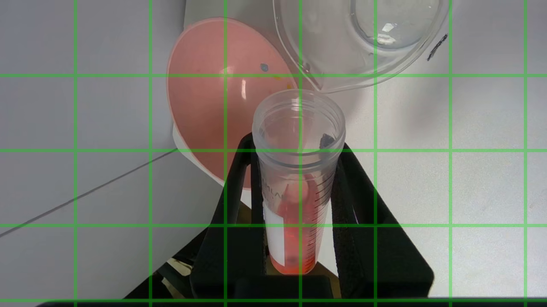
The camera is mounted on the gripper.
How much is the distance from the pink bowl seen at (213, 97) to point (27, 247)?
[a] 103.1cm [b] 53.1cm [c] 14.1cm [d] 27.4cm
[d]
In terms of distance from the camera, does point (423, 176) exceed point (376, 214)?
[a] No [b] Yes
[b]
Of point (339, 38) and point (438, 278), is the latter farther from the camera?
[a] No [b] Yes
[b]
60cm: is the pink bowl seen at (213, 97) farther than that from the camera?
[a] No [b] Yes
[a]
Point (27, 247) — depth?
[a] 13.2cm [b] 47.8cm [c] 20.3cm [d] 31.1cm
[d]
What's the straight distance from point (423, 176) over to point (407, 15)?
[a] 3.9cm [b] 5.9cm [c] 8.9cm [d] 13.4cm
[d]
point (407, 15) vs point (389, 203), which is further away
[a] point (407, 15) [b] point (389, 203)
[b]
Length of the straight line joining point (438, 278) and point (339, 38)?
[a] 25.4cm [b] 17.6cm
[a]
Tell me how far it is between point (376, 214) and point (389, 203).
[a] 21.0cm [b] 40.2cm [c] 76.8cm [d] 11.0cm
[a]
